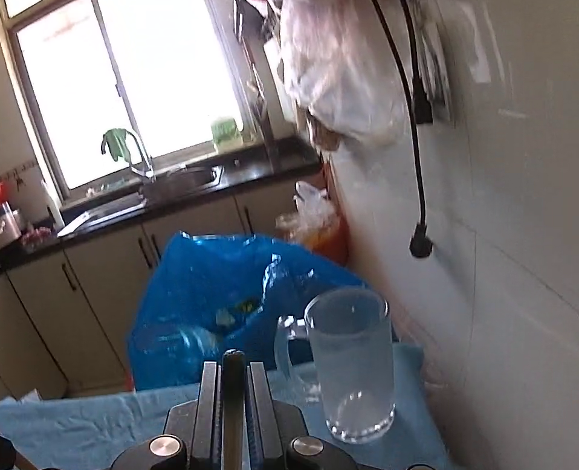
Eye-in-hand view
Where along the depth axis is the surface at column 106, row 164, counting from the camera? approximately 1.87 m
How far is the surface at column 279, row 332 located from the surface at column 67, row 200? approximately 1.99 m
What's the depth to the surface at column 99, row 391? approximately 1.50 m
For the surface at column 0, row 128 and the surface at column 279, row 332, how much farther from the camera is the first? approximately 1.20 m
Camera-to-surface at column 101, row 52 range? approximately 1.64 m
